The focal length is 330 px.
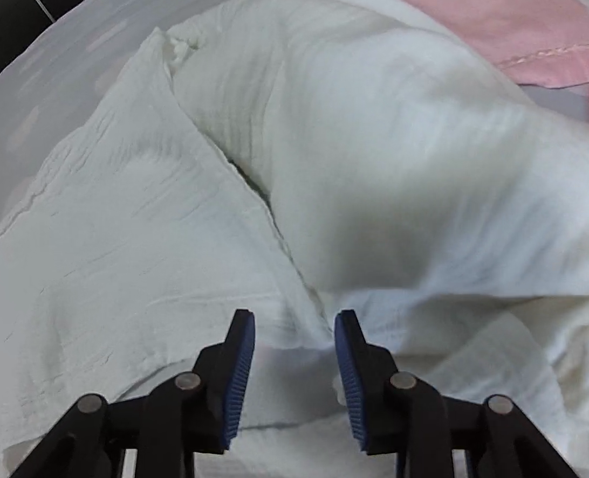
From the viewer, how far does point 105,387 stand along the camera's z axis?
0.567 ft

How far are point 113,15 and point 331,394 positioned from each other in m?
0.581

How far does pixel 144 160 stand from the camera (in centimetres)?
19.2

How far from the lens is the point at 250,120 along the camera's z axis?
0.140 metres

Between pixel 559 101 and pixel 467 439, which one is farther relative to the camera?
pixel 559 101

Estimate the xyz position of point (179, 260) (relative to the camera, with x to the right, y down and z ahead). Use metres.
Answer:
(-0.070, 0.013, 0.194)

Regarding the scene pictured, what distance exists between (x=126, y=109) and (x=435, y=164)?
0.196 metres

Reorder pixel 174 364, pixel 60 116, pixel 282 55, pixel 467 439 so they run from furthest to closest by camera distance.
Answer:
pixel 60 116
pixel 174 364
pixel 282 55
pixel 467 439

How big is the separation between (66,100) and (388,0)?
367mm

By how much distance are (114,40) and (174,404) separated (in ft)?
1.499

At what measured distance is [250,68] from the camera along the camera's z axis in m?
0.135

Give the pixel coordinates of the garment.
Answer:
(137, 219)

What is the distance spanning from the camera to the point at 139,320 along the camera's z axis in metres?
0.185

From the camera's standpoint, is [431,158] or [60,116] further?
[60,116]

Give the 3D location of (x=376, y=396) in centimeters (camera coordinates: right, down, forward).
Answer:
(2.1, 4.0, 7.6)

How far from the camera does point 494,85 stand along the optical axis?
10.9 centimetres

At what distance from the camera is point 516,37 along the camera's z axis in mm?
181

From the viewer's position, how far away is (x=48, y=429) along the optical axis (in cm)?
16.7
